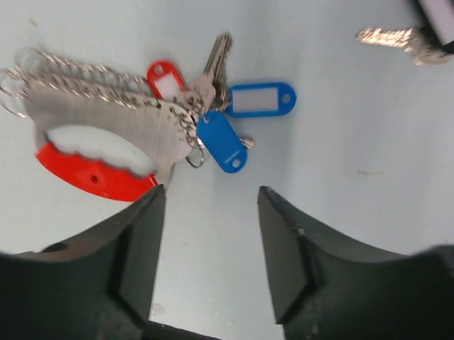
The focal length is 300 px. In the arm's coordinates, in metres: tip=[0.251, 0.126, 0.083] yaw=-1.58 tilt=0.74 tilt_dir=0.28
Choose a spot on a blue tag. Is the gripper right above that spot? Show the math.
Blue tag: at (216, 133)
Spot straight below the gripper: (235, 166)
Gap right in the image ~ -0.011 m
Gap up in the image ~ 0.023 m
Image right, in the arm's axes = (cos(yaw), sin(yaw)) = (cos(-1.58), sin(-1.58)) = (-0.009, -1.000)
Image up, in the arm's axes = (-sin(yaw), cos(yaw)) = (1.000, -0.009)
Move = gap right * image right + gap up * image up = -0.011 * (-0.009, -1.000) + 0.023 * (1.000, -0.009) = (0.023, 0.011) m
Target = tip + move = (0.251, 0.126) + (0.023, 0.011) = (0.274, 0.137) m
Distance to move = sqrt(0.023**2 + 0.011**2) = 0.025 m
Lined up (within 0.02 m)? 0.025 >= 0.02, so no
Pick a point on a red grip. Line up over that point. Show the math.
Red grip: at (106, 181)
Spot straight below the gripper: (235, 166)
Gap right in the image ~ -0.107 m
Gap up in the image ~ -0.019 m
Image right, in the arm's axes = (cos(yaw), sin(yaw)) = (cos(-1.58), sin(-1.58)) = (-0.009, -1.000)
Image up, in the arm's axes = (-sin(yaw), cos(yaw)) = (1.000, -0.009)
Move = gap right * image right + gap up * image up = -0.107 * (-0.009, -1.000) + (-0.019) * (1.000, -0.009) = (-0.018, 0.107) m
Target = tip + move = (0.251, 0.126) + (-0.018, 0.107) = (0.233, 0.233) m
Distance to move = sqrt((-0.018)**2 + 0.107**2) = 0.109 m
Lined up already (within 0.02 m)? 0.109 >= 0.02, so no
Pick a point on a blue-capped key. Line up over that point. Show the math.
Blue-capped key: at (253, 99)
Spot straight below the gripper: (235, 166)
Gap right in the image ~ 0.011 m
Gap up in the image ~ 0.045 m
Image right, in the arm's axes = (cos(yaw), sin(yaw)) = (cos(-1.58), sin(-1.58)) = (-0.009, -1.000)
Image up, in the arm's axes = (-sin(yaw), cos(yaw)) = (1.000, -0.009)
Move = gap right * image right + gap up * image up = 0.011 * (-0.009, -1.000) + 0.045 * (1.000, -0.009) = (0.045, -0.011) m
Target = tip + move = (0.251, 0.126) + (0.045, -0.011) = (0.296, 0.115) m
Distance to move = sqrt(0.045**2 + (-0.011)**2) = 0.046 m
Lined up already (within 0.02 m)? 0.046 >= 0.02, so no
